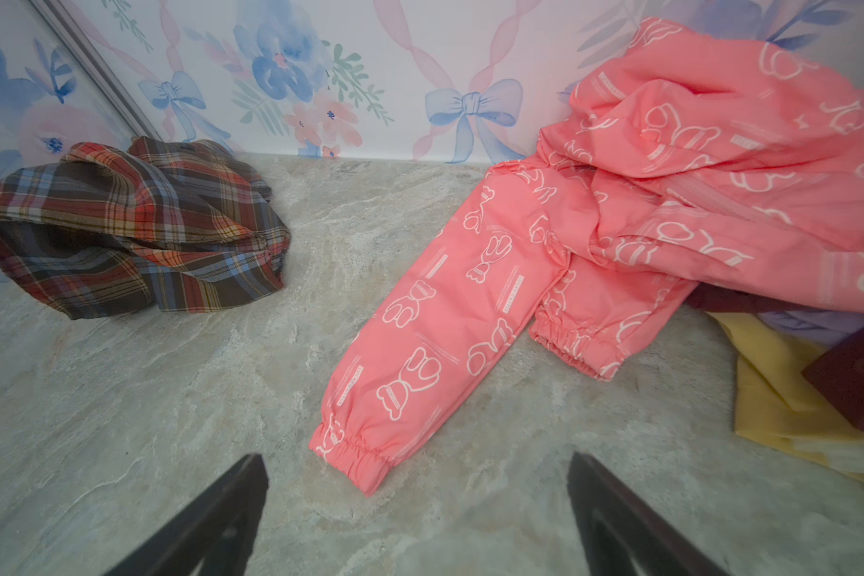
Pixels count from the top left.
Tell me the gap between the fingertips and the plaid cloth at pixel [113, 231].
around 0.407 m
